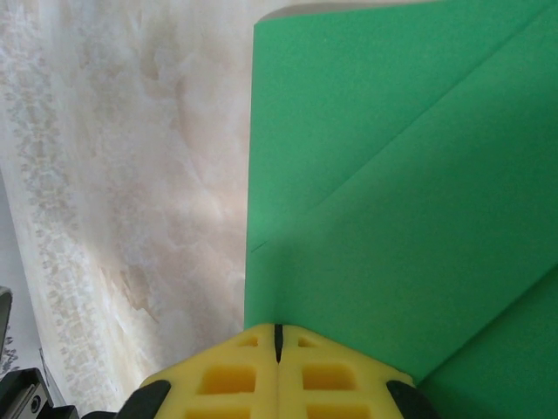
Measured from the camera, the spot at x=79, y=51 is 6.7 inches away.
In this image, the depth of the pale marbled counter located at x=149, y=175 is roughly 5.5 inches.
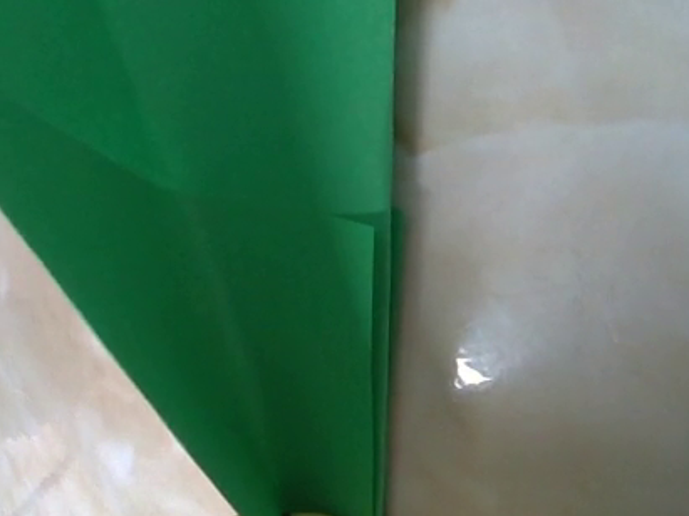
Measured from the camera, the spot at x=32, y=260 is 5.5 inches away.
In this image, the depth of the green sheet located at x=200, y=106 is roughly 3.0 inches.
